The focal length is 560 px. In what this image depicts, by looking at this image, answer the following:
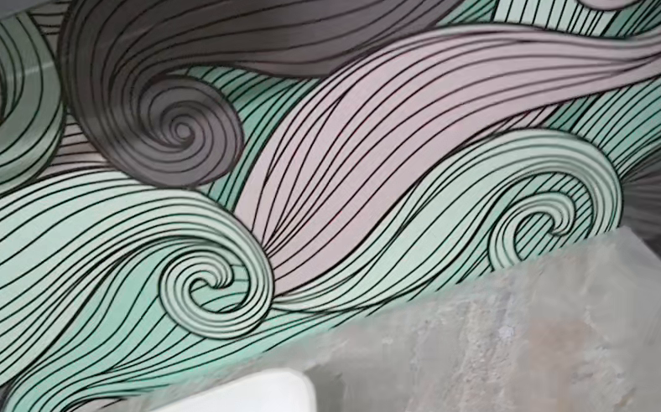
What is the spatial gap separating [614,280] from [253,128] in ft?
1.16

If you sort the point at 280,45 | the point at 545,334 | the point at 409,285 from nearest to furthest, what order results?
1. the point at 545,334
2. the point at 280,45
3. the point at 409,285

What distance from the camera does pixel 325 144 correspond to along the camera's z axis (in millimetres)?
538

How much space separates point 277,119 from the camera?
530 millimetres

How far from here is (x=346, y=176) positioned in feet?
1.81

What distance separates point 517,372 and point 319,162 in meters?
0.25

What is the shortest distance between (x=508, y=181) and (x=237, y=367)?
1.073 feet

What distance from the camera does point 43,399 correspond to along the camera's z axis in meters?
0.62

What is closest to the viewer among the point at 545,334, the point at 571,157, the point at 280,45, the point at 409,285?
the point at 545,334

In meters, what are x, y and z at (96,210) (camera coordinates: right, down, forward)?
(-0.211, 0.008, 0.557)

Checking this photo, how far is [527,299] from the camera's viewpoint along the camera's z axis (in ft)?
1.68

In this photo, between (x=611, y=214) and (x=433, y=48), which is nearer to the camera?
(x=433, y=48)

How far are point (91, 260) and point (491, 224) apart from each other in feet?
1.29

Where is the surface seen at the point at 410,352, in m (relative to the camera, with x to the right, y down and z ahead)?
(0.076, 0.127, 0.505)

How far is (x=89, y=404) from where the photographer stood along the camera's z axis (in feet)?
2.04

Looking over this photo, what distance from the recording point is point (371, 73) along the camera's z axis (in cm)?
51.6

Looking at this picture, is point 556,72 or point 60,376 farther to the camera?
point 60,376

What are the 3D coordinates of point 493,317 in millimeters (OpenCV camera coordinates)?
(154, 98, 507)

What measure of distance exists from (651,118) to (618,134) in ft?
0.11

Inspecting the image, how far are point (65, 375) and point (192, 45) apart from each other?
0.35m

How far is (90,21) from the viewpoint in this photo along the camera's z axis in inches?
19.75

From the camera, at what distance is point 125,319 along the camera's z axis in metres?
0.59
